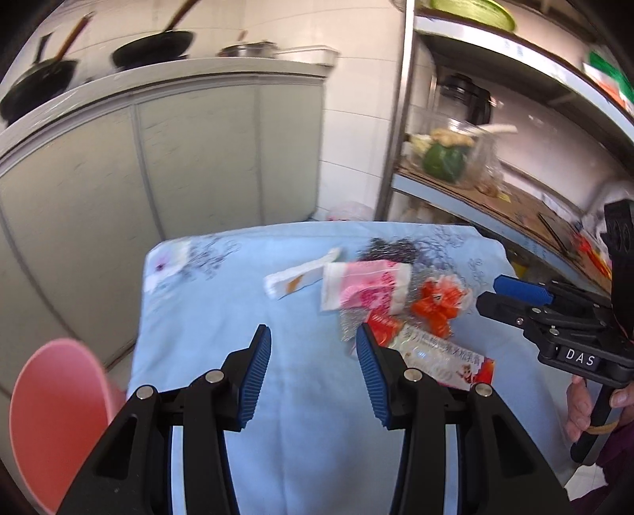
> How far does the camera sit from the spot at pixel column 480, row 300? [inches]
5.8 inches.
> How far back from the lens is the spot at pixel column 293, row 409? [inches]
6.8 inches.
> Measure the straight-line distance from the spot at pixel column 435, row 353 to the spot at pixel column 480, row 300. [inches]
2.5 inches.
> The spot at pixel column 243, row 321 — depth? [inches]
9.1 inches.
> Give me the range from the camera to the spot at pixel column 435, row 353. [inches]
7.2 inches.
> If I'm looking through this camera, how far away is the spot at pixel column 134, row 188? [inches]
18.0 inches.
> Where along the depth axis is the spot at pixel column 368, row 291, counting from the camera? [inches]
9.1 inches.
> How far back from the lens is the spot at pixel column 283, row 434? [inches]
6.1 inches.
